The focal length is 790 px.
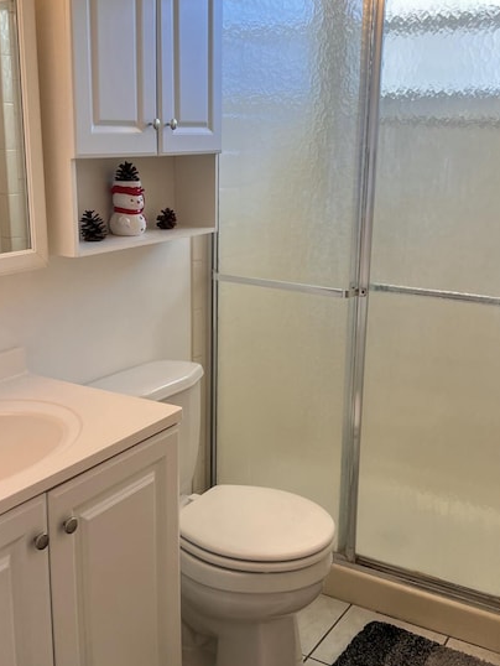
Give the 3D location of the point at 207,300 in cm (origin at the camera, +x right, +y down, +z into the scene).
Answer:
(-15, -11, 274)

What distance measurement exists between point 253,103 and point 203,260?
542mm

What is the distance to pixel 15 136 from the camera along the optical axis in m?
1.80

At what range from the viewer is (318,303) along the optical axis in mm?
2564

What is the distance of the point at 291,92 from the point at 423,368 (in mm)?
954

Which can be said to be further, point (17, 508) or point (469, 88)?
point (469, 88)

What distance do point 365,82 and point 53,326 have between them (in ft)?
3.76

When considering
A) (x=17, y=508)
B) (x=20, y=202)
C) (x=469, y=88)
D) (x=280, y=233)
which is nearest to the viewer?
(x=17, y=508)

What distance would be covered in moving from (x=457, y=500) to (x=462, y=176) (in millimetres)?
979

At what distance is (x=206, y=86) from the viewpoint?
226 centimetres

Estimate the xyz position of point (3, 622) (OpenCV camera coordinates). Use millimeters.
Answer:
(-436, 510, 1402)

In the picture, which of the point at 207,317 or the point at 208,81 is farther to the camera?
the point at 207,317

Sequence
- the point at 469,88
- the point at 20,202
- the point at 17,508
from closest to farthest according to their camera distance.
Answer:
1. the point at 17,508
2. the point at 20,202
3. the point at 469,88

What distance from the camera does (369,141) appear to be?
235 centimetres

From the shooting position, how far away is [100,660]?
1656 mm

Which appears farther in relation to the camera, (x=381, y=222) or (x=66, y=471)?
(x=381, y=222)

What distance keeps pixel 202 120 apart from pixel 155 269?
483mm

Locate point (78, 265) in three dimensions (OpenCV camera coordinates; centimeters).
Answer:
(-47, -18, 215)

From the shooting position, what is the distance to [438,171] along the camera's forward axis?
7.43ft

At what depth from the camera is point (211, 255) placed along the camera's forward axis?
2706 mm

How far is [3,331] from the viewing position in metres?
1.94

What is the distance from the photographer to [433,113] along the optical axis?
88.3 inches

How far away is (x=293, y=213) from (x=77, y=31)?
973mm
